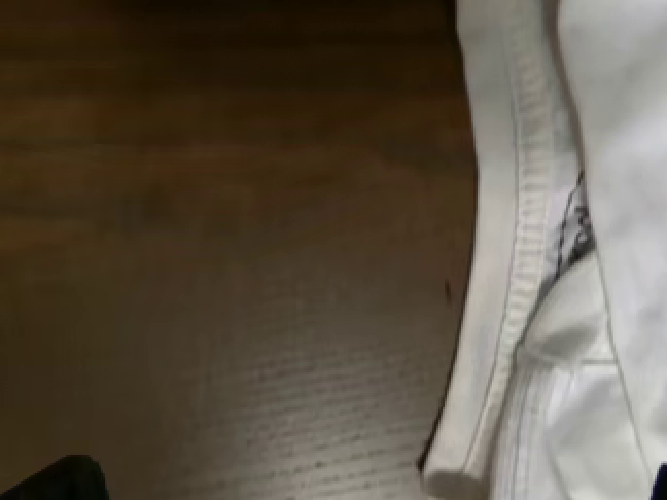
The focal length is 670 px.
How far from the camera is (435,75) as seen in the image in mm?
189

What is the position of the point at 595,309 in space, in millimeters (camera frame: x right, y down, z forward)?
(79, 18, 195)

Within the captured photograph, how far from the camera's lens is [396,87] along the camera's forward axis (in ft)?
0.619

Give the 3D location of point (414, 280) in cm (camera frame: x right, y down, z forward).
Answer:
(2.4, 0.9, 19.7)

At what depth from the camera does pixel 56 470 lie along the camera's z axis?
87 mm

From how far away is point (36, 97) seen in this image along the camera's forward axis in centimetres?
18.3

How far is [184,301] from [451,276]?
0.255 ft

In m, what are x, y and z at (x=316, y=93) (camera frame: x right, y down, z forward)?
(-0.004, -0.044, 0.187)

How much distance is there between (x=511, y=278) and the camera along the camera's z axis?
0.640 ft

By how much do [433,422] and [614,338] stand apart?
61mm

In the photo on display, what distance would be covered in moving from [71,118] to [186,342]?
0.225 ft

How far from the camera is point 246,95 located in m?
0.186

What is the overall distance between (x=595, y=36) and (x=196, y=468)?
6.69 inches

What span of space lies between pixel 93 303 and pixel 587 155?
14.6 centimetres

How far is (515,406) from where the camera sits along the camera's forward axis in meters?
0.192

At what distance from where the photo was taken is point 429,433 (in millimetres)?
203

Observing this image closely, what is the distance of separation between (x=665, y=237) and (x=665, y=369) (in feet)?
0.134

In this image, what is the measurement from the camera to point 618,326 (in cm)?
19.5
